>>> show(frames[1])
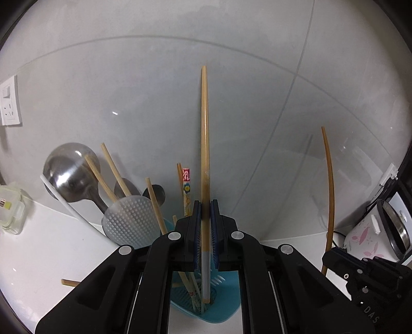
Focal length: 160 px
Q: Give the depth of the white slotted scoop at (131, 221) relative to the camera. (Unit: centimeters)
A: 14.8
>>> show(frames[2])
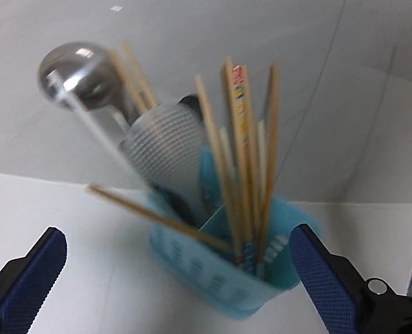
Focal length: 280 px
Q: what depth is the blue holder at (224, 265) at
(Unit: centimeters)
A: 20.9
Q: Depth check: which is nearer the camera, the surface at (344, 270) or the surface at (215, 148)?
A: surface at (344, 270)
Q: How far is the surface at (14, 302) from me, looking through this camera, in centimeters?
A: 6.1
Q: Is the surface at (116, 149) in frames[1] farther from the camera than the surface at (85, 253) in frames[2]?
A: Nope
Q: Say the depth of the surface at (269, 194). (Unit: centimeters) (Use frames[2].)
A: 24.7
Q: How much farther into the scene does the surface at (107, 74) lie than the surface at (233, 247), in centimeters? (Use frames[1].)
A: 4.0
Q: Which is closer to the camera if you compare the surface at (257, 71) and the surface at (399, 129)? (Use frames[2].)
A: surface at (257, 71)
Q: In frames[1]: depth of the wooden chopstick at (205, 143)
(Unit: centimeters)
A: 13.9
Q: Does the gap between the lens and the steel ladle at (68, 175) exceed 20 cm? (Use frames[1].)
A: Nope
